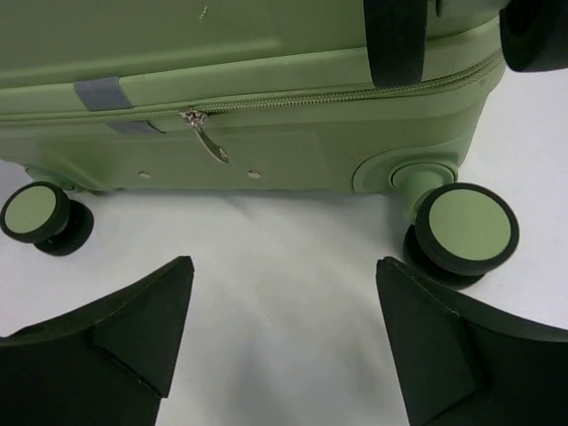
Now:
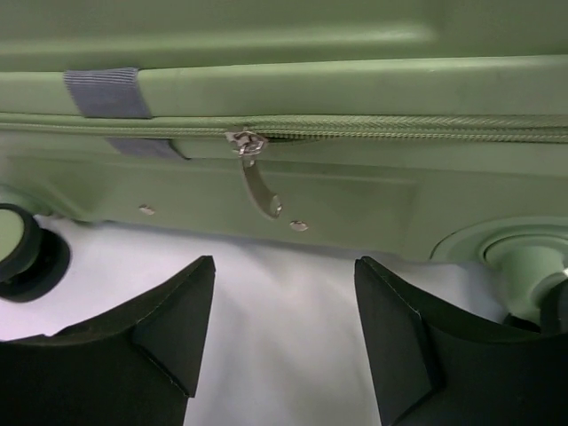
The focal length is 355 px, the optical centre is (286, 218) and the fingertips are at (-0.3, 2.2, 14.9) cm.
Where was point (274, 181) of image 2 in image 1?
[222, 142]
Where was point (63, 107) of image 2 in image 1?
[74, 106]
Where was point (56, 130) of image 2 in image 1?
[72, 122]
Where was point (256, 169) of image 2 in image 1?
[204, 133]
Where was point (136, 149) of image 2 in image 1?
[127, 129]
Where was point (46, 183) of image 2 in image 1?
[68, 162]
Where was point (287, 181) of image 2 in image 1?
[233, 141]
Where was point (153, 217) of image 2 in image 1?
[151, 180]
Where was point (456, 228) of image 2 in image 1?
[358, 163]
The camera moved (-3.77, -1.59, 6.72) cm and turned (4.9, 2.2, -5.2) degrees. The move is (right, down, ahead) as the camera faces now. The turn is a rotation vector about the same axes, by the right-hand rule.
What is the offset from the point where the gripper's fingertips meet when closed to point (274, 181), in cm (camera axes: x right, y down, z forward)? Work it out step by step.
In image 1: (222, 142)
Lens distortion: small
With the camera's turn undone = (222, 142) rotated by (-4.9, -2.2, 5.2) degrees = (215, 167)
Disparity in x = 215 - 274 = -59 px
Pixels from centre = 215 - 286 = -71 px
Depth = (focal length * move right - pixels from centre * move ahead) / disparity = (355 * (-3.77) - (-71) * 6.72) / (-59) = (-1338.35 - (-477.12)) / (-59) = -861.23 / (-59) = 14.6 cm
Right of the camera = (x - centre x) * depth / focal length = (274 - 286) * 14.6 / 355 = -0.5 cm
Down from the camera = (y - centre y) * depth / focal length = (181 - 218) * 14.6 / 355 = -1.5 cm
Offset = (right, down, depth) - fingertips = (-0.5, -1.5, 14.6) - (-0.3, 2.2, 14.9) = (-0.2, -3.7, -0.3) cm
If I closed now, would that point be between the fingertips? no
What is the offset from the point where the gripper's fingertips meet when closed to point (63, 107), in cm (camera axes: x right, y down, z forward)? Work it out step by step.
In image 1: (74, 106)
Lens distortion: small, but there's too little parallax to triangulate reliably
Depth by eye ~ 13.2 cm
Right of the camera = (x - centre x) * depth / focal length = (63 - 286) * 13.2 / 355 = -8.3 cm
Down from the camera = (y - centre y) * depth / focal length = (107 - 218) * 13.2 / 355 = -4.1 cm
Offset = (right, down, depth) - fingertips = (-8.3, -4.1, 13.2) - (-0.3, 2.2, 14.9) = (-8.0, -6.3, -1.7) cm
If I closed now, would that point be between the fingertips? no
